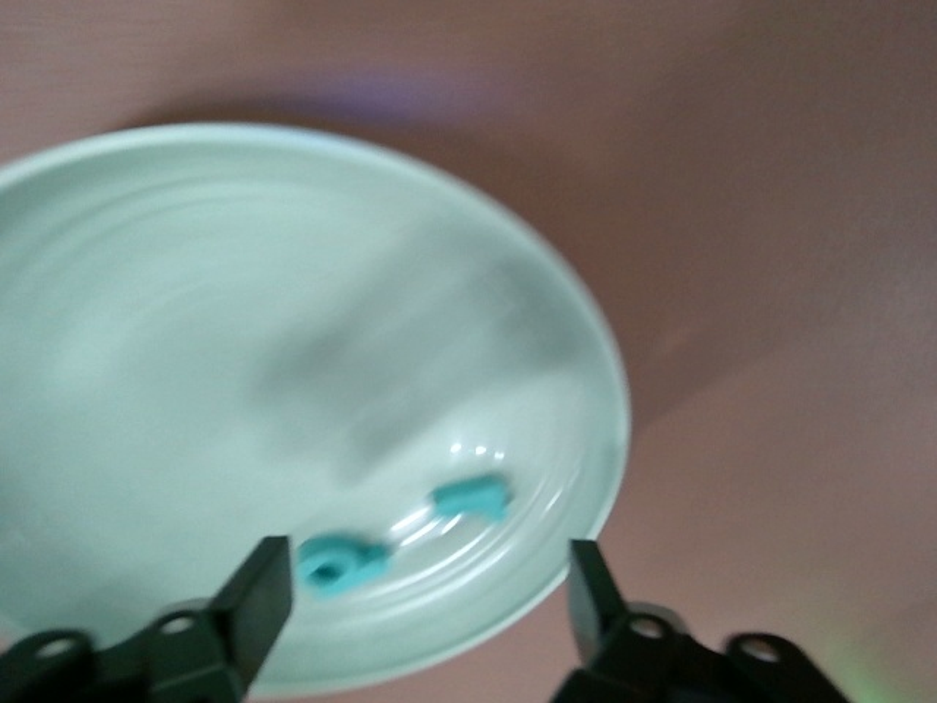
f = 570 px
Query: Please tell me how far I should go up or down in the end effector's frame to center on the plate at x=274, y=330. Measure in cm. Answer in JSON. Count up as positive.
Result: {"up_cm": 6.7}
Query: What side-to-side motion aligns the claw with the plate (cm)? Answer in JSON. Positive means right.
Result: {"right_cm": -4.3}
